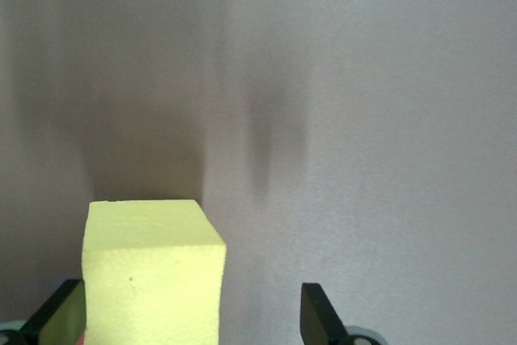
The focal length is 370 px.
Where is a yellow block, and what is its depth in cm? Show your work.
Pixel: (153, 253)
Edge pixels: (85, 288), (220, 288)
Apparent size = 220 - 85 = 135 px
Physical size: about 5.2 cm
Distance from the camera = focal length * physical size / apparent size = 370 * 5.2 / 135 = 14.3 cm
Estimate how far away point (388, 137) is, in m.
0.195
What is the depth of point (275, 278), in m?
0.218
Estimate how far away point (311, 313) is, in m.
0.133
